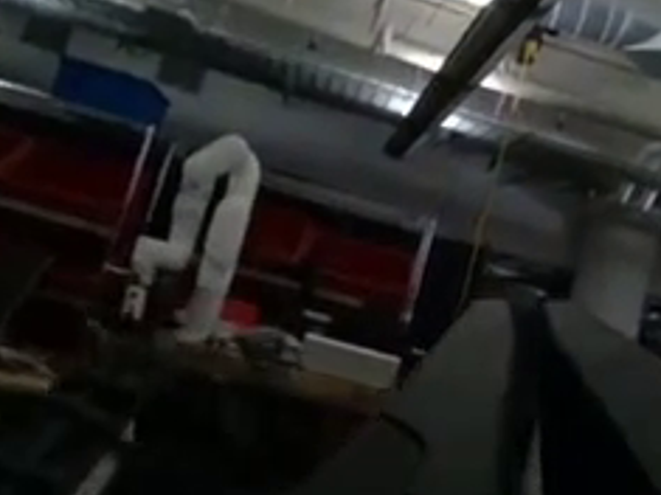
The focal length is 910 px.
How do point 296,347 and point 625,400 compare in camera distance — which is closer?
point 625,400

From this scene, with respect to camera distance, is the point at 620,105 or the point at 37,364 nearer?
the point at 37,364

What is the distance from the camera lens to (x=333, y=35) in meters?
4.998

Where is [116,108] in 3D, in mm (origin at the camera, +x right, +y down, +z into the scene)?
(-1020, -682, 4562)

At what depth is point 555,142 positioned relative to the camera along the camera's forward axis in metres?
5.137

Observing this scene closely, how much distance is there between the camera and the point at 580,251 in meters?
5.248

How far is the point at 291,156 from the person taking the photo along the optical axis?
5176 millimetres

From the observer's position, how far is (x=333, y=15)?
16.064 ft

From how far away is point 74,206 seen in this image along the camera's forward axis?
439.9 centimetres

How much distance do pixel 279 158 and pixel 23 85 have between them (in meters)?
1.354

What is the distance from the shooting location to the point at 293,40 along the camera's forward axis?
5018 millimetres

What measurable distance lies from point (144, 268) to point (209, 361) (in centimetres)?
38.7

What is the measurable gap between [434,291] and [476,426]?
479.7 centimetres

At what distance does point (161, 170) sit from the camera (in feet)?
15.228

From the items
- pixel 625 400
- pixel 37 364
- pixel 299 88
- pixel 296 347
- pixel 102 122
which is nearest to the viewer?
pixel 625 400

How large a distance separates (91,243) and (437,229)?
6.047ft

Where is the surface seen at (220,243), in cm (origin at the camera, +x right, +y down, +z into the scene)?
(-32.1, -1.7, 282.4)

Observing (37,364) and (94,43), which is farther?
(94,43)

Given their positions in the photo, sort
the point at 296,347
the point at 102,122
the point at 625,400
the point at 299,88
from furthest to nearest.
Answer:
the point at 299,88 > the point at 102,122 > the point at 296,347 > the point at 625,400

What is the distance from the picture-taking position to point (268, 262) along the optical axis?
4551 millimetres

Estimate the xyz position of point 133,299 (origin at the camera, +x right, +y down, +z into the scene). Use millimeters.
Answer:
(-597, 156, 2944)

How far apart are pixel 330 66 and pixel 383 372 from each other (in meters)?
2.608

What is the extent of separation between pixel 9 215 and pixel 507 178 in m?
2.690
